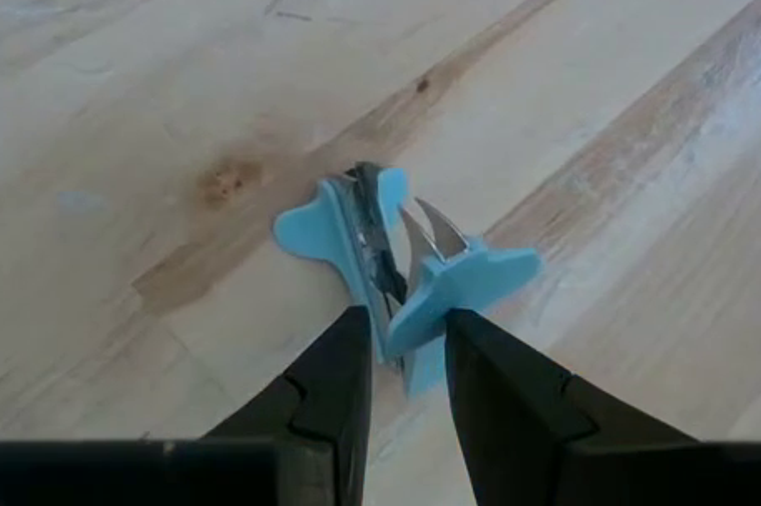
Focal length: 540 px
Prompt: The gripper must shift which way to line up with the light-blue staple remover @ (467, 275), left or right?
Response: The answer is right.

